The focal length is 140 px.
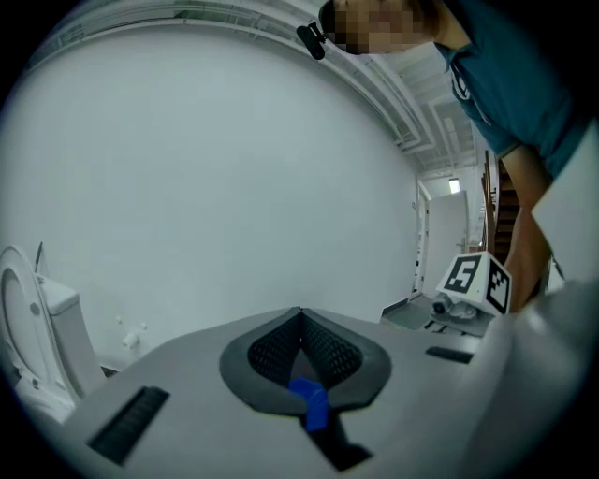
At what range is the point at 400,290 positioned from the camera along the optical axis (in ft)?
5.266

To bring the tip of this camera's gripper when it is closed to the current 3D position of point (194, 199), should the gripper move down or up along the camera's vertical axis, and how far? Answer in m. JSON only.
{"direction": "up", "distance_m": 0.232}

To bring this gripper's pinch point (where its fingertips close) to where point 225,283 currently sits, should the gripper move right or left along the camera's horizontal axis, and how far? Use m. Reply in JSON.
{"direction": "left", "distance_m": 0.355}

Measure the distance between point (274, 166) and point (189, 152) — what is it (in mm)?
438

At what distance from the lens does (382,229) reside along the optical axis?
1.271 m

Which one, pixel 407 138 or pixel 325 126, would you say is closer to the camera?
pixel 325 126

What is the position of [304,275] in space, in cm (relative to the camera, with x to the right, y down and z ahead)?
(3.3, 21.3, 82.4)

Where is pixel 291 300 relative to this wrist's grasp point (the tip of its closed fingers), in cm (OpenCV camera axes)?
(-5.1, 30.0, 66.7)

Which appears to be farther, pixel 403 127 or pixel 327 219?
pixel 403 127

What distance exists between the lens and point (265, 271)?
70.5cm

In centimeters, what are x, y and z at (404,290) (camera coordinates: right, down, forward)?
(152.9, 73.7, 170.6)

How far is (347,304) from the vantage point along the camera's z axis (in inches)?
40.61

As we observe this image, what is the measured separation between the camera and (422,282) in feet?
7.699

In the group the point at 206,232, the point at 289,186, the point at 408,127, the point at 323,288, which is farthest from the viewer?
the point at 408,127

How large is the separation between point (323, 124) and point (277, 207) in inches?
30.13

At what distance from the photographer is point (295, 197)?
78.9cm

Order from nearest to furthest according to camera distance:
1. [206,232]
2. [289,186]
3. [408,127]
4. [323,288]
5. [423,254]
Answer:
[206,232] → [289,186] → [323,288] → [408,127] → [423,254]

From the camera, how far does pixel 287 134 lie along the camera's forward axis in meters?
0.749

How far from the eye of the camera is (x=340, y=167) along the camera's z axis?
966mm

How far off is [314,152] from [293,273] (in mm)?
780

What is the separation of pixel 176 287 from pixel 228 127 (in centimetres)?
82.4

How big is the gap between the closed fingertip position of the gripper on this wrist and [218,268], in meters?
0.618

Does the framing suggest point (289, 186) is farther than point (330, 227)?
No

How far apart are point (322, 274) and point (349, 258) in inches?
10.95

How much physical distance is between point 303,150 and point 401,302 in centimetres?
224.3

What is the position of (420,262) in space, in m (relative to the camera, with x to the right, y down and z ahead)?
(2.590, 0.486, 2.454)

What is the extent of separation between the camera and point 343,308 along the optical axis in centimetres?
101.1
